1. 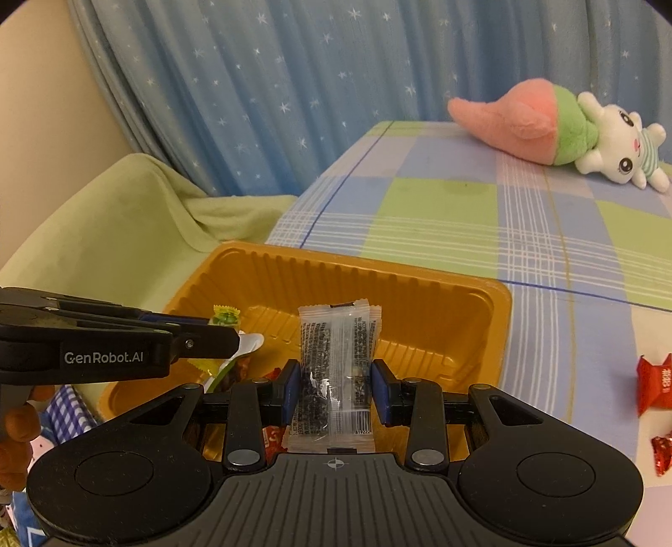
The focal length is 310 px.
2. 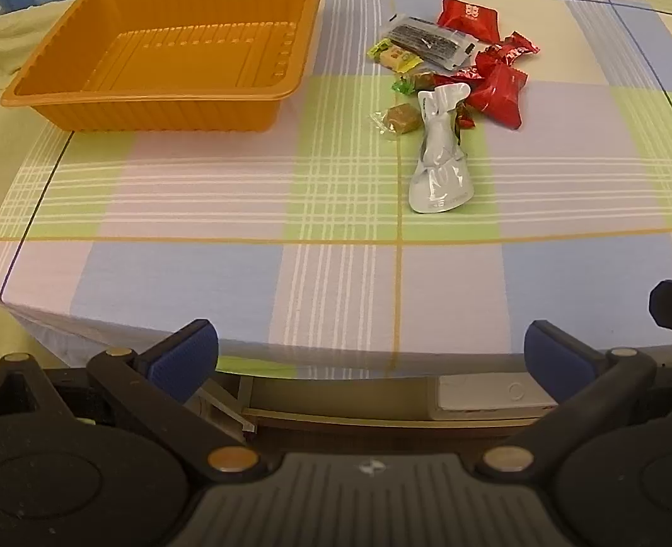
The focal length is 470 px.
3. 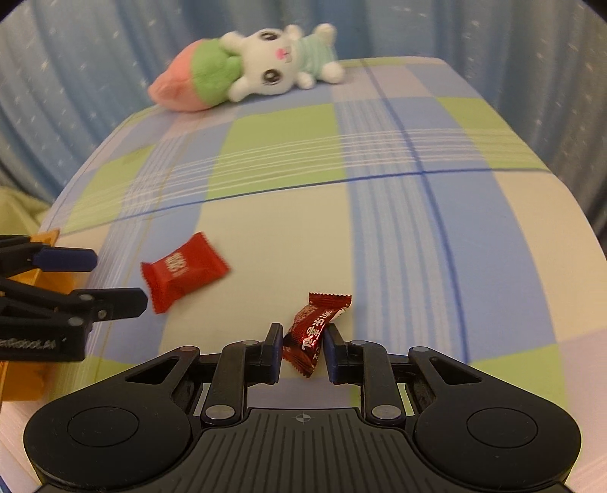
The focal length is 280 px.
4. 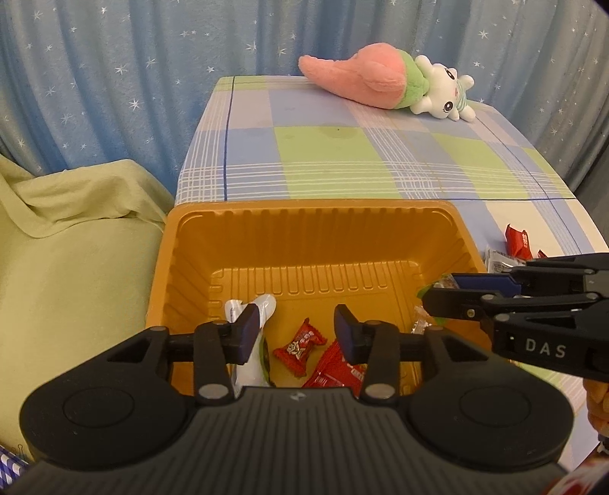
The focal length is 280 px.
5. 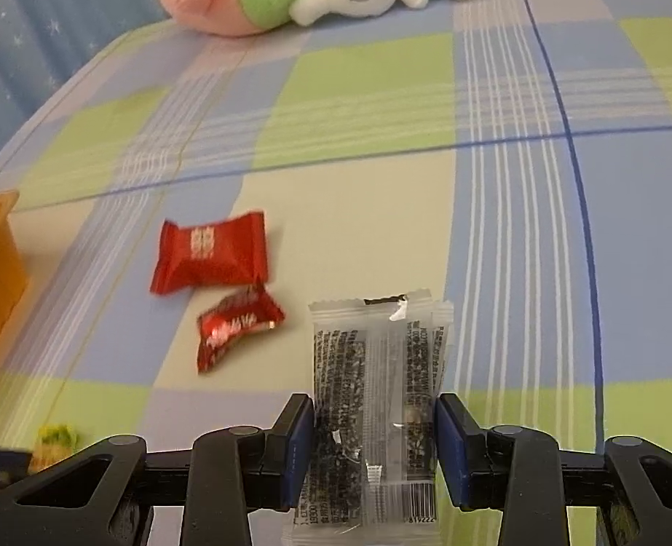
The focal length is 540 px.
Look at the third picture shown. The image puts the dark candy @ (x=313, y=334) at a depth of 0.139 m.
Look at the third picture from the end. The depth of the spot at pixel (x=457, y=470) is 0.036 m.
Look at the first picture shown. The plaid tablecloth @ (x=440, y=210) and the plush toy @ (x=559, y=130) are 0.213 m apart.
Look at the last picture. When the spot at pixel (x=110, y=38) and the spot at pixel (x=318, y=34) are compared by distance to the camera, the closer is the spot at pixel (x=318, y=34).
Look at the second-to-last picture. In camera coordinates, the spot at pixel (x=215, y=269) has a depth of 0.264 m.
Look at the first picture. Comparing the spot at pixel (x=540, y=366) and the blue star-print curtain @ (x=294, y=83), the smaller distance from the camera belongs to the spot at pixel (x=540, y=366).
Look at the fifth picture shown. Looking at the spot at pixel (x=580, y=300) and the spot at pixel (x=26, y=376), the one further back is the spot at pixel (x=26, y=376).
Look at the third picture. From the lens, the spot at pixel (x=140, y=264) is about 0.253 m away.
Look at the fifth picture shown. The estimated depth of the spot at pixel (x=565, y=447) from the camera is 0.191 m.
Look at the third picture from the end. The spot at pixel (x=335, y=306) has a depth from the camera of 0.152 m.
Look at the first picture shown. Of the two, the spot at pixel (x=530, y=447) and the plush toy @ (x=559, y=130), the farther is the plush toy @ (x=559, y=130).
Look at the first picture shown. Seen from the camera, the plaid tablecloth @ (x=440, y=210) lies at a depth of 0.356 m.
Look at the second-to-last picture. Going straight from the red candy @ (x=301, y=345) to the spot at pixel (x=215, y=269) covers 0.112 m.
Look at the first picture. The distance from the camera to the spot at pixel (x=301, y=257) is 0.258 m.
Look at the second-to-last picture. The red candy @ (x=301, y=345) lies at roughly 0.211 m from the camera.
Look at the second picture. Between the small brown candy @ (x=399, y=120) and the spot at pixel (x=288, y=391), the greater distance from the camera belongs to the spot at pixel (x=288, y=391).
